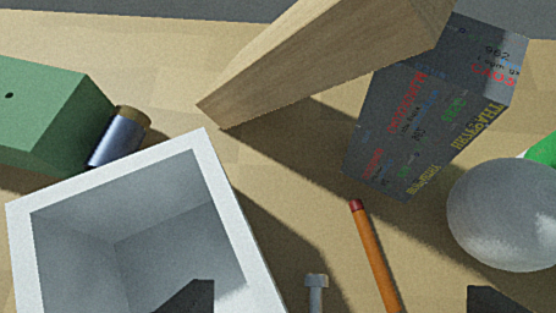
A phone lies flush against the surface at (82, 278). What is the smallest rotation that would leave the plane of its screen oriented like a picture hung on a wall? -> 0 degrees.
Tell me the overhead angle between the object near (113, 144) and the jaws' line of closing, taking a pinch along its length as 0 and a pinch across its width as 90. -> 80 degrees.
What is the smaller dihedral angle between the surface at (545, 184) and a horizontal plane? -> 9 degrees.
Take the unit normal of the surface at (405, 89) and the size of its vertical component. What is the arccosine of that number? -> 90 degrees.
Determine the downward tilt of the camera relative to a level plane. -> 62 degrees.
